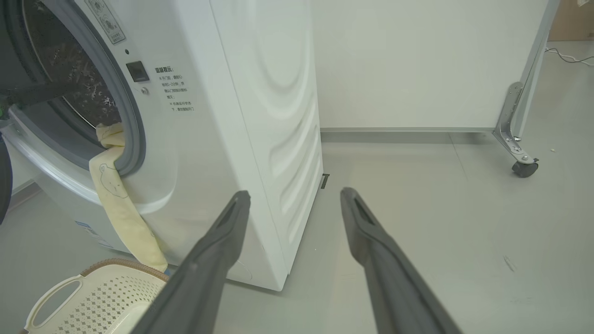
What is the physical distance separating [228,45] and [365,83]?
66.9 centimetres

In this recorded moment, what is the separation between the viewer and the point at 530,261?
48.5 centimetres

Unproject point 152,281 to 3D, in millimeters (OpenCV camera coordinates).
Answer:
(-277, 223, 432)

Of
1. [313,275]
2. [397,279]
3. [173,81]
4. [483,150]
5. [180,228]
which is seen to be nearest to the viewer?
[397,279]

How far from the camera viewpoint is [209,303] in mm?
67

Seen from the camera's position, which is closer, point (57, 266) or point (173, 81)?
point (173, 81)

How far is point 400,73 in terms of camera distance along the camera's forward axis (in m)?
0.78

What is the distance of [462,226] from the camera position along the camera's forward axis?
586 millimetres

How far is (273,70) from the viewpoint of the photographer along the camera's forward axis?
0.36 m

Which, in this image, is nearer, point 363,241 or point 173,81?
point 363,241

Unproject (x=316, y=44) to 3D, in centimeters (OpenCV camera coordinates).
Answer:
(6.7, -41.2, 77.8)

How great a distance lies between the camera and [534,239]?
1.730ft

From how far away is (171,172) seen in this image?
0.35 metres

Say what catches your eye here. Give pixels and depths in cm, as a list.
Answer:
- washing machine [260,93]: 33.3 cm

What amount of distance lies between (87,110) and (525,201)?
1.12m

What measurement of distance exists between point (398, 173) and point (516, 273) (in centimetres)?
39.7

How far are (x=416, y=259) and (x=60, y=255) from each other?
1.01 metres

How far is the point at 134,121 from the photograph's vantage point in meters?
0.31
